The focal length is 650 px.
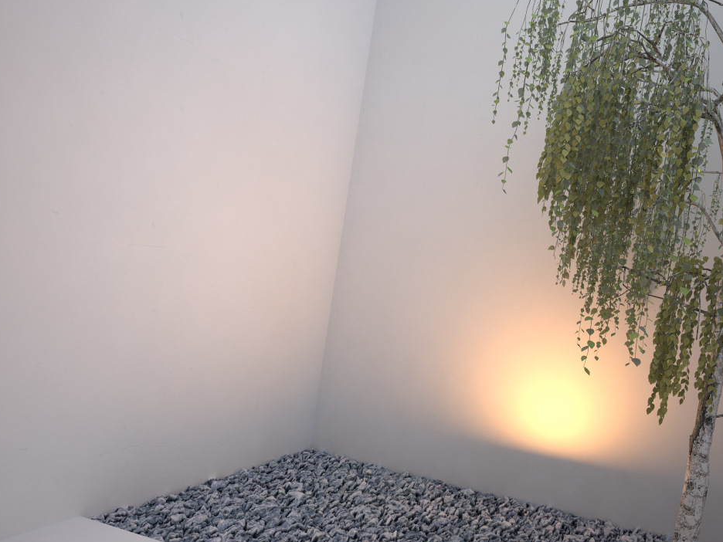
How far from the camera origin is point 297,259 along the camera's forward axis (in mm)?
3930

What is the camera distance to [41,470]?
9.43ft

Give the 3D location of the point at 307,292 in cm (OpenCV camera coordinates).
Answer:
(-29, 13, 405)

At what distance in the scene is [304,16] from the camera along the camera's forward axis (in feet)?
12.2

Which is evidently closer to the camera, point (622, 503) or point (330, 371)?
point (622, 503)

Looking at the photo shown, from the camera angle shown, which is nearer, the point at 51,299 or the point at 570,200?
the point at 570,200

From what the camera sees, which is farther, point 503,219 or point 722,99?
point 503,219

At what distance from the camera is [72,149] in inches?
111

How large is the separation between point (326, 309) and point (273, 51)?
1.49 metres

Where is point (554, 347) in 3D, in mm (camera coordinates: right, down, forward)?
(1048, 421, 3464)

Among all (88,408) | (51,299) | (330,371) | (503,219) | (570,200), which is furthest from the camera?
(330,371)

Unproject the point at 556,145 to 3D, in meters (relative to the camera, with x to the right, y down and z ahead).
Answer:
(0.58, -0.39, 1.96)

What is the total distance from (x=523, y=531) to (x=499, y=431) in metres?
0.65

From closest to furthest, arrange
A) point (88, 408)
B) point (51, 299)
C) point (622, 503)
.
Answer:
1. point (51, 299)
2. point (88, 408)
3. point (622, 503)

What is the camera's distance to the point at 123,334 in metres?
3.09

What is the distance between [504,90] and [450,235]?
2.88 feet

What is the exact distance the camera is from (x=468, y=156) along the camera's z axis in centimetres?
382

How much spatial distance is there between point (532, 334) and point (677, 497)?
119 cm

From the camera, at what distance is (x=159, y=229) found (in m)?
3.16

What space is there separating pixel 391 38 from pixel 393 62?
147 mm

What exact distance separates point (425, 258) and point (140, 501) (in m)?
1.84

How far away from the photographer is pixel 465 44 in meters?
3.88

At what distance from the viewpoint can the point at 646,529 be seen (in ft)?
10.2
